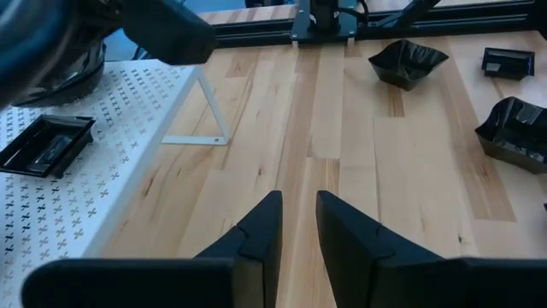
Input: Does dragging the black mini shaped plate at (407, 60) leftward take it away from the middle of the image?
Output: no
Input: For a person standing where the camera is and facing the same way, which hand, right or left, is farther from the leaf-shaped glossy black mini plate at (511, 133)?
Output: left
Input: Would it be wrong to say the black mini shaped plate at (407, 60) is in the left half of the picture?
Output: yes
